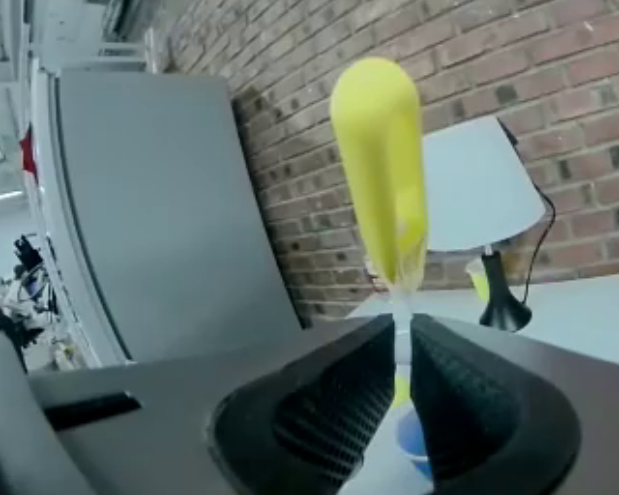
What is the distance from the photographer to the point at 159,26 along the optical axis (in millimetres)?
1297

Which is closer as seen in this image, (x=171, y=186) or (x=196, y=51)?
(x=171, y=186)

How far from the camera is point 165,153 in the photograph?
761 millimetres

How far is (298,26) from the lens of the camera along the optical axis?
2.244ft

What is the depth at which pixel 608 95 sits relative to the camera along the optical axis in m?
0.279

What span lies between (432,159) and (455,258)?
334mm

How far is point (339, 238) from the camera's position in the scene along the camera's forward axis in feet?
2.796

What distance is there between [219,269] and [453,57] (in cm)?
79.5

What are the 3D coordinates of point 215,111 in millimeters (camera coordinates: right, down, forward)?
(-307, -398, 858)

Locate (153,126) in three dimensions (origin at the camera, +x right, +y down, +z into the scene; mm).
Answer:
(-427, -291, 736)

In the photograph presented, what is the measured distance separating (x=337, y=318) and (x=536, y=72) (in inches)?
35.20

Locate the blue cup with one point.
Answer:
(414, 437)

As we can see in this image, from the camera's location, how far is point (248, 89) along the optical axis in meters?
0.914

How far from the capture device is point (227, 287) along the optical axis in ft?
2.854

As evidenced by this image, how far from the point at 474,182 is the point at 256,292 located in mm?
734

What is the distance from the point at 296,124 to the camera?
2.660ft

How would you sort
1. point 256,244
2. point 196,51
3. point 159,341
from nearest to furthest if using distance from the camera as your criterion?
point 159,341, point 256,244, point 196,51
